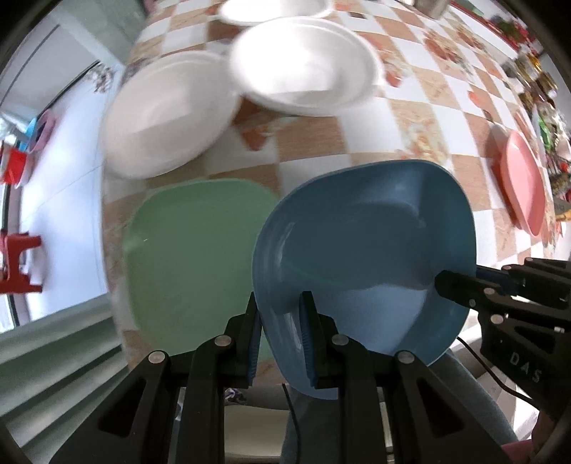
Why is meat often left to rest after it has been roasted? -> Resting allows the meat to retain more of its juices when it is carved.
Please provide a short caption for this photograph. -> Robot gripper above a dish-covered table
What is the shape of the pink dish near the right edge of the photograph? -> The pink dish is oval.
How much further from the camera does the spot at (x=117, y=284) appear to be than the blue plastic dish located at (x=364, y=250)? Answer in inches. Roughly is fine. -> Approximately 3 inches
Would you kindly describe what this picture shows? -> A black gripper is positioned at a dark blue oval dish, with a green dish, several white bowls and a pink dish on a table with a checked floral covering.
hey which is further back, the spot at (x=444, y=347) or the spot at (x=314, y=112) -> The spot at (x=314, y=112)
What's the depth to the spot at (x=235, y=299)? Answer in inches. Roughly is fine. -> Approximately 8 inches
What's the camera depth reading for the pale green plastic plate located at (x=193, y=261)? Answer in inches. Roughly is fine. -> Approximately 8 inches
